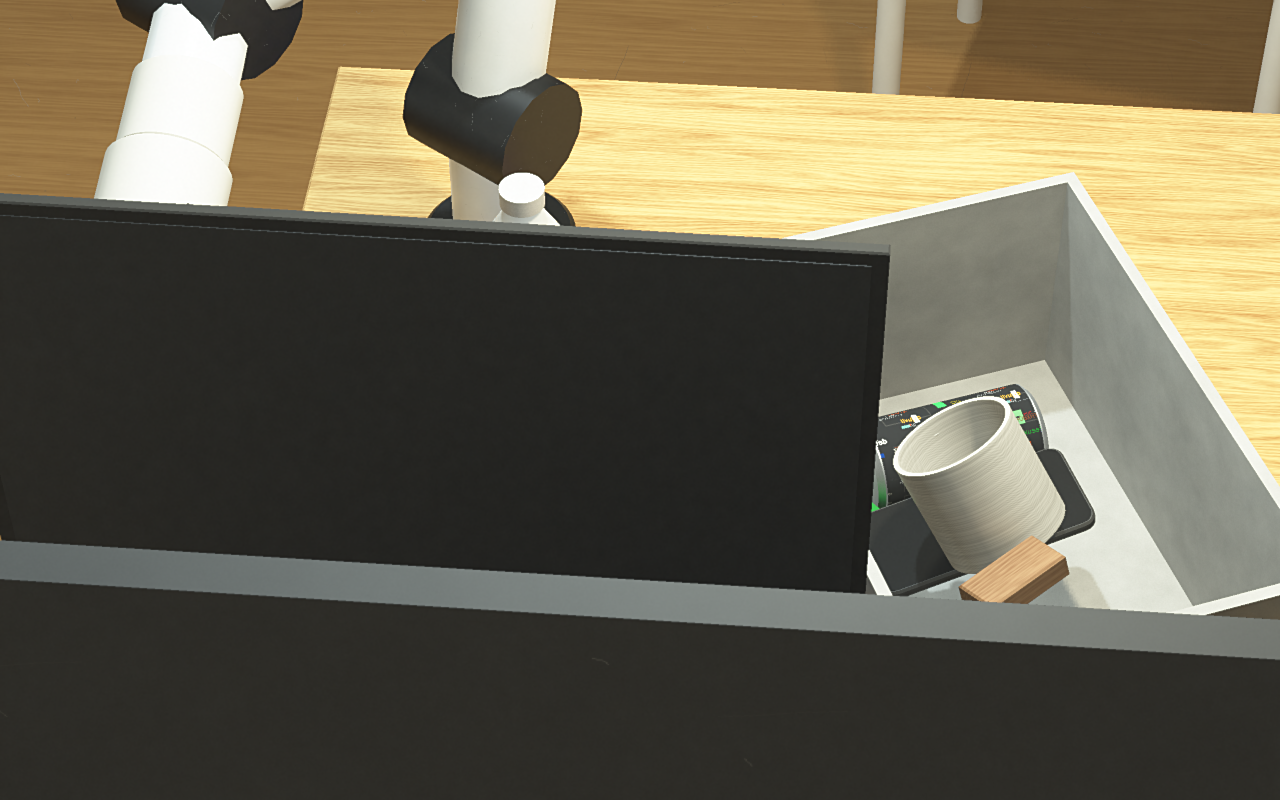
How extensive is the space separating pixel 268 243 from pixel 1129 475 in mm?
699

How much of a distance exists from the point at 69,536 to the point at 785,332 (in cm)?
45.7

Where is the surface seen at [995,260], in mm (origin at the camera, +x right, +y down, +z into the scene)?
(241, -95, 1976)

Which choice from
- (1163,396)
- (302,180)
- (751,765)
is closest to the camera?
(751,765)

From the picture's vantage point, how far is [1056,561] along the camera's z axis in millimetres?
1749

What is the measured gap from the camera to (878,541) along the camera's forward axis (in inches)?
73.14

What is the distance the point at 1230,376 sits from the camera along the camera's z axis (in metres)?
2.056

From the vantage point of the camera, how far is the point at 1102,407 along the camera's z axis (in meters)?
1.978

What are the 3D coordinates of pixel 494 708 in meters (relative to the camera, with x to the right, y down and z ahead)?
(-0.059, 0.125, 1.177)

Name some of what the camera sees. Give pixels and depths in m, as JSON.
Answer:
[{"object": "mug", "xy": [978, 482], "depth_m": 1.760}]

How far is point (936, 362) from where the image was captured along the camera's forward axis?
6.659 ft

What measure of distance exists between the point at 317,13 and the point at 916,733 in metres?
2.321

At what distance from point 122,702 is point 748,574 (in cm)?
54.1

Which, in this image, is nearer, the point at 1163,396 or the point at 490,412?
the point at 490,412

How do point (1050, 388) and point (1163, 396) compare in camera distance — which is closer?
point (1163, 396)

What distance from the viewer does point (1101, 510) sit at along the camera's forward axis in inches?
77.29

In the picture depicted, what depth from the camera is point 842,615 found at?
1130 millimetres

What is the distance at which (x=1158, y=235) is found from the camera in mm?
2160
